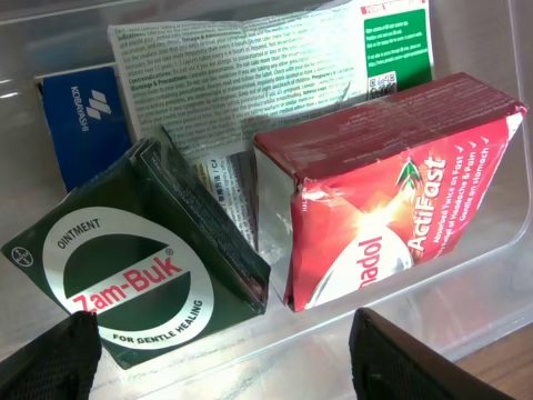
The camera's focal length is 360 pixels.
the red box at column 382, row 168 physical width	87mm
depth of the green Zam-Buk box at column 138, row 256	103mm
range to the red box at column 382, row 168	107mm
